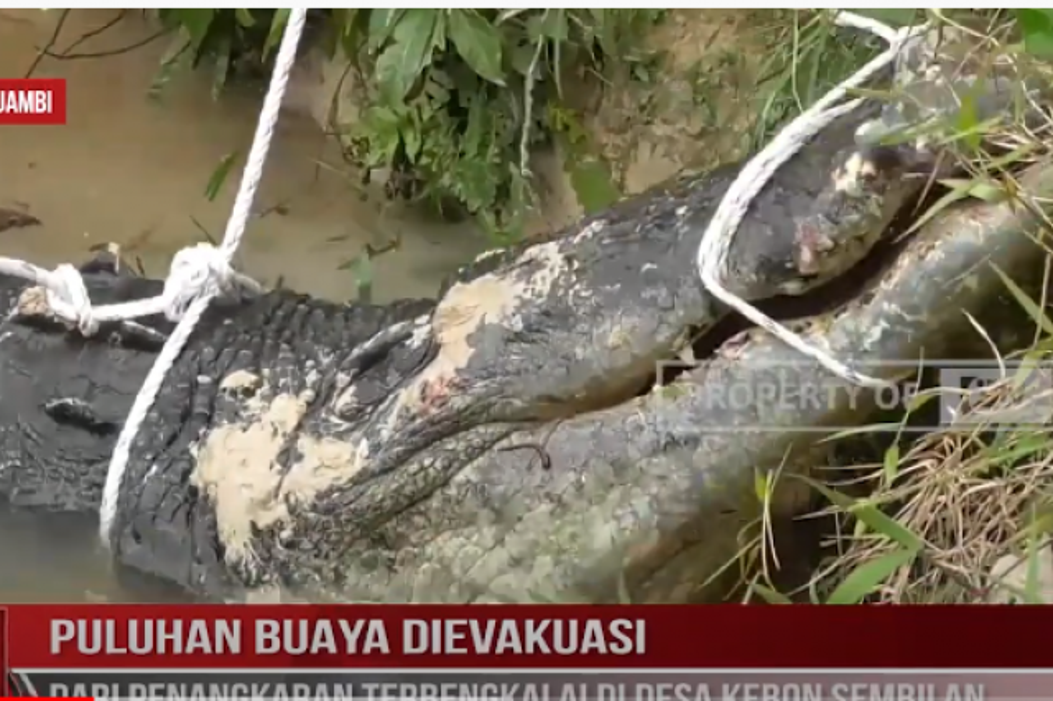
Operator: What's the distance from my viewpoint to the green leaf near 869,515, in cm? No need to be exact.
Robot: Depth: 123 centimetres.
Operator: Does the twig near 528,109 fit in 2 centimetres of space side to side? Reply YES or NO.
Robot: YES
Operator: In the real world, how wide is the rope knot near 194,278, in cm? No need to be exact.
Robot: I'd say 4 centimetres.
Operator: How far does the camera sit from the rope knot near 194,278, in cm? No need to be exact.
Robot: Close to 127 centimetres.
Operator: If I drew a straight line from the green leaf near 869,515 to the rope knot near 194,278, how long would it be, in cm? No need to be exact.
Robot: Approximately 57 centimetres.
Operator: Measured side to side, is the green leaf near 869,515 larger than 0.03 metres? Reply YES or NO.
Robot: NO
